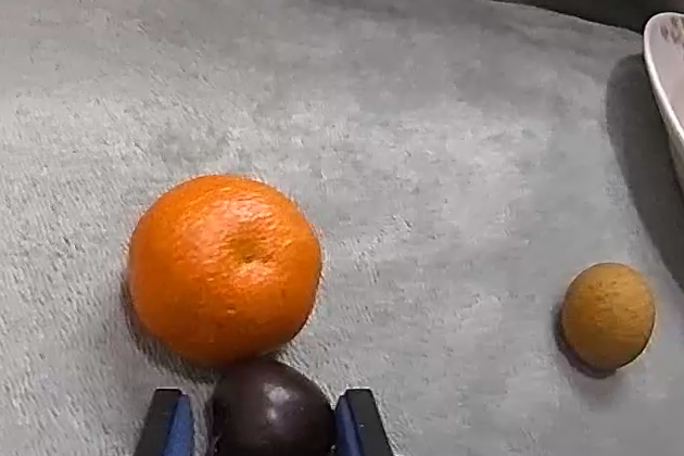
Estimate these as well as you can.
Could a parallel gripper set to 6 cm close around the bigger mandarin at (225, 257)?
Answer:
yes
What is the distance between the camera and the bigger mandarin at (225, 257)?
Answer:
11.6 cm
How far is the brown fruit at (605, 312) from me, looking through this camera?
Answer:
14.6 cm
